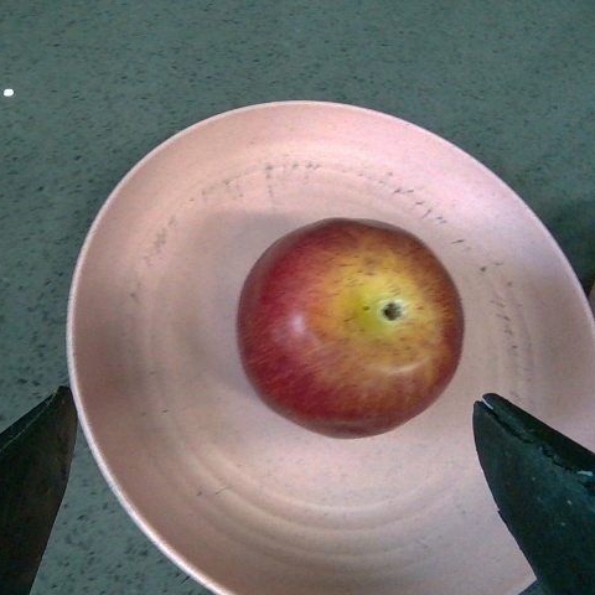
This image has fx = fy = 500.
**Is the gripper's alignment error with respect to the apple more than 0.7 inches?**
yes

**If the robot picked up the plate at <268, 507>, which way would it have to carry it in the image to reach the apple, down or up?**
up

**Would a 1.3 inches advance of the gripper leave its fingertips short of the spot where they're even with the plate at <268, 507>?**
yes

